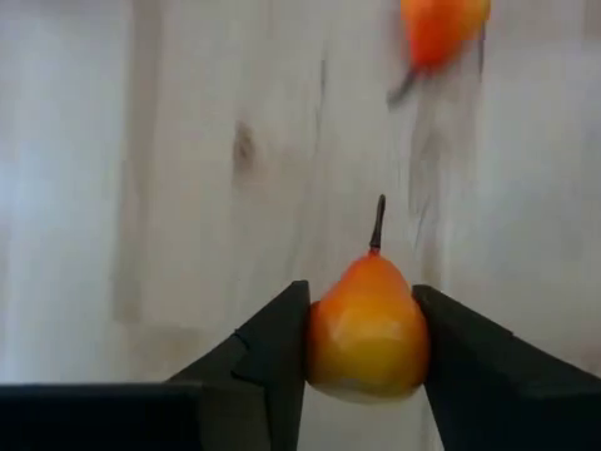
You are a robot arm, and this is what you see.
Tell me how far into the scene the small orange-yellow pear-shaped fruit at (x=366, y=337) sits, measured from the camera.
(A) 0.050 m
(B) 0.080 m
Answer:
(B) 0.080 m
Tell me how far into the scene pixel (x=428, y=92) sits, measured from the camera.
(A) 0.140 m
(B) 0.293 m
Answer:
(A) 0.140 m
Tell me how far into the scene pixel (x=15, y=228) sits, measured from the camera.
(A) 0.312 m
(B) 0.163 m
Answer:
(B) 0.163 m
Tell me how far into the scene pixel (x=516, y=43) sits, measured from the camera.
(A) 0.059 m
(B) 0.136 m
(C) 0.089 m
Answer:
(B) 0.136 m
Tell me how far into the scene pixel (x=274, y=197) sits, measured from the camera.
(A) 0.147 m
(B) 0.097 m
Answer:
(A) 0.147 m
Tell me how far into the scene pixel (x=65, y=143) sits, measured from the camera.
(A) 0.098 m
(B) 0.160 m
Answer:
(B) 0.160 m
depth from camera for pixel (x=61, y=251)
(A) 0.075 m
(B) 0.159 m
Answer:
(B) 0.159 m
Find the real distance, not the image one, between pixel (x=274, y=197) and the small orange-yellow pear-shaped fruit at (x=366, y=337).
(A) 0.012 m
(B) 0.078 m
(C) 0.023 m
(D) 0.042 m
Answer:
(B) 0.078 m
